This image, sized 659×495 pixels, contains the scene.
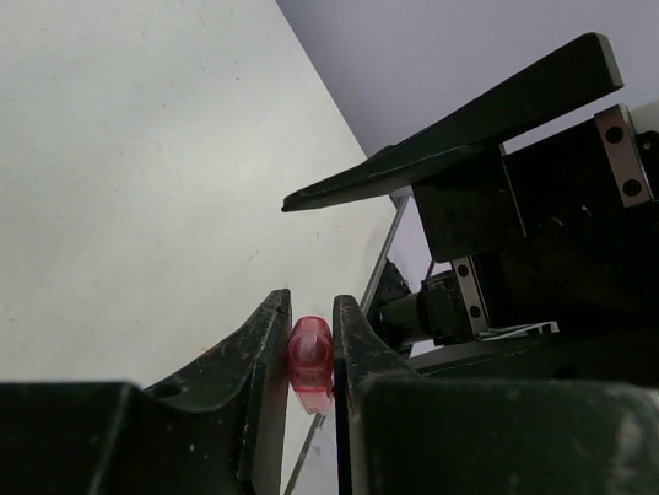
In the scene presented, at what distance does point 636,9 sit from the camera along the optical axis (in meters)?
0.584

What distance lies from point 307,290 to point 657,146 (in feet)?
1.284

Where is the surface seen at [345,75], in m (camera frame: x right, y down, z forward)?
(0.025, -0.266, 0.747)

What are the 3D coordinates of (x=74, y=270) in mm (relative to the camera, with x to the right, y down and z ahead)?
(-169, 15, 317)

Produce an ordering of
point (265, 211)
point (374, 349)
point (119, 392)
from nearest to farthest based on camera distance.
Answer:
point (119, 392)
point (374, 349)
point (265, 211)

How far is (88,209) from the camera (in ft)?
1.114

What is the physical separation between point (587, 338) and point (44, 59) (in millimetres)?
382

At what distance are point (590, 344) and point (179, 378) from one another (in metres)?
0.140

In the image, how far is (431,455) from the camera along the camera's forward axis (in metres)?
0.031

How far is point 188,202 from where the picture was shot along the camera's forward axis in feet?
1.376

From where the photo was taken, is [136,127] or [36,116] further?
[136,127]

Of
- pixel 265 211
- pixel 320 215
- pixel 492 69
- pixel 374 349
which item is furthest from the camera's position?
pixel 492 69

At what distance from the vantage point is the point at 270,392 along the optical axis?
9.3 cm

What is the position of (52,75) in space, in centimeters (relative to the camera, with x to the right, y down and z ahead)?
(-20.0, -12.4, 34.5)

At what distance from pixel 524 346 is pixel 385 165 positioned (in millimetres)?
83

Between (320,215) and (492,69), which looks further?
(492,69)

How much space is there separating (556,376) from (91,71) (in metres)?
0.384

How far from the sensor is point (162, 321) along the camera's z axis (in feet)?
1.189

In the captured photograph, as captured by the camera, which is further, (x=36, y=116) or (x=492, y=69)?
(x=492, y=69)

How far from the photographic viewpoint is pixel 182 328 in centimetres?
37.5

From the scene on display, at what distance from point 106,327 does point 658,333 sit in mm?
310

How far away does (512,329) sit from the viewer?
216 mm

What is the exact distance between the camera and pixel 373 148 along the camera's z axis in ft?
2.625
